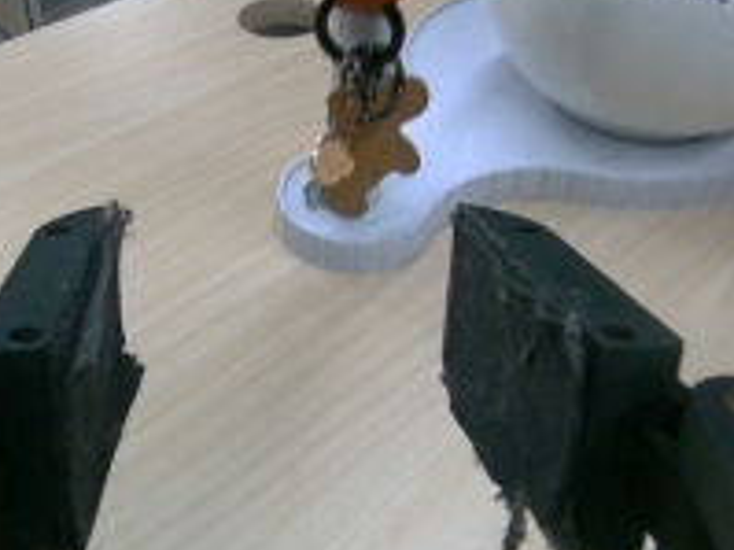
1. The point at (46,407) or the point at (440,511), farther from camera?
the point at (440,511)
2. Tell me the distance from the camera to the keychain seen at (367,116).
I'd say 10.2 in.
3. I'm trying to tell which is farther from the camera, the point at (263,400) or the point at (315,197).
The point at (315,197) is deeper.
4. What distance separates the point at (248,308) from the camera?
Somewhere near 11.3 in.
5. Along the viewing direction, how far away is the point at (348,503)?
9.3 in, roughly.
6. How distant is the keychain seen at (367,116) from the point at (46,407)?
Roughly 7.9 in.
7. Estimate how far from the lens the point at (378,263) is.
About 11.8 in from the camera.
